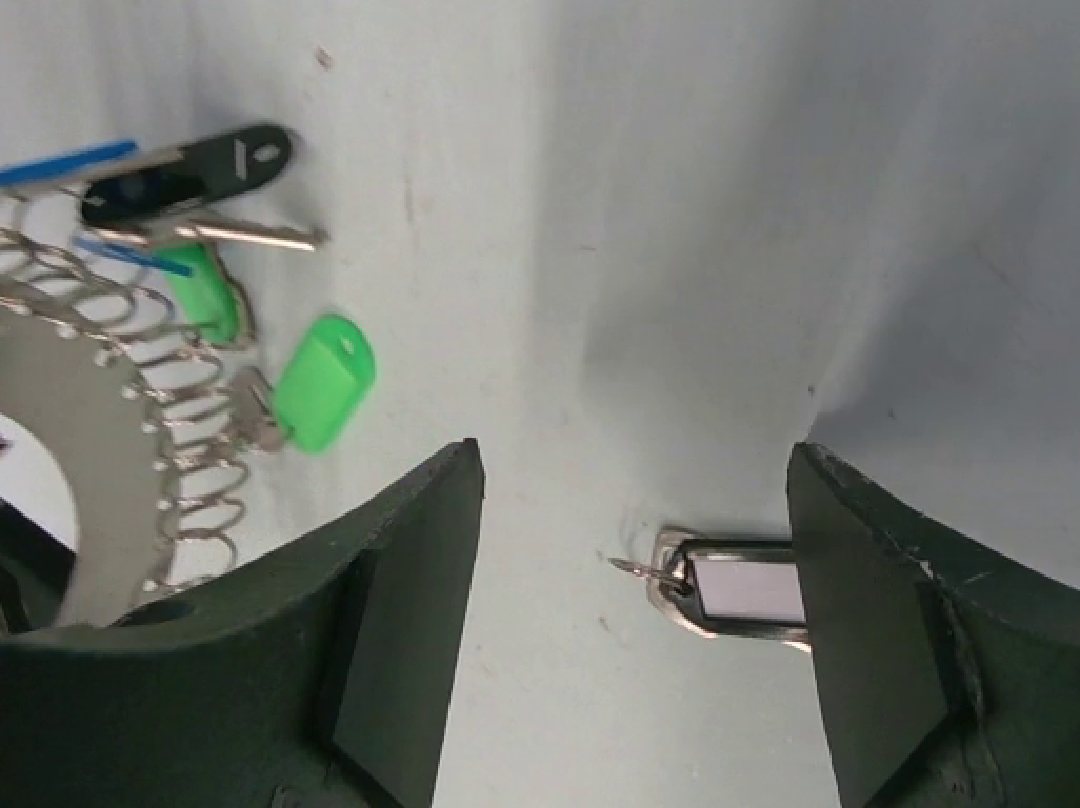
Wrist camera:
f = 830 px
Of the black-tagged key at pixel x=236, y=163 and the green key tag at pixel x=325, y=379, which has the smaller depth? The black-tagged key
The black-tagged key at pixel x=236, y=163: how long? 4.7 centimetres
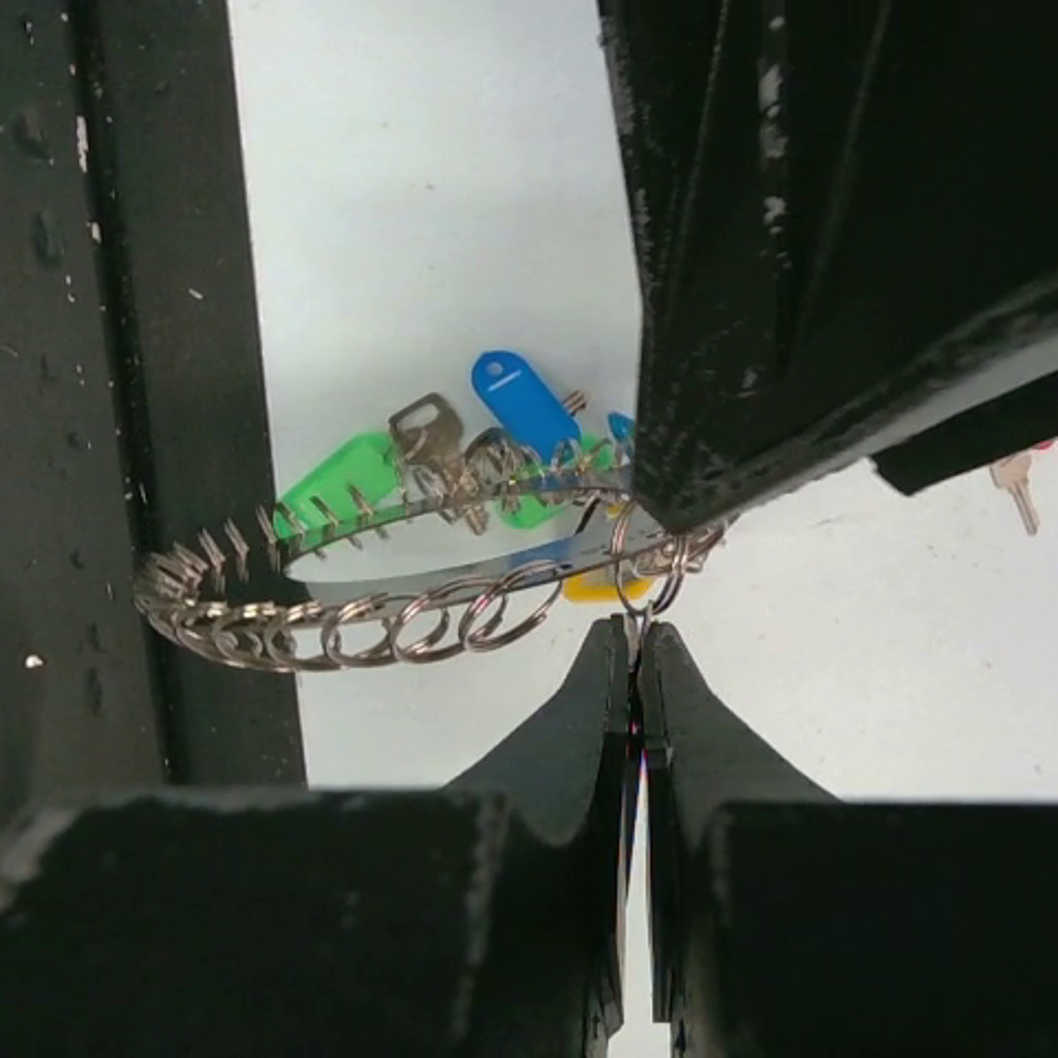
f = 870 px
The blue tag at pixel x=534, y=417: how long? 4.2 centimetres
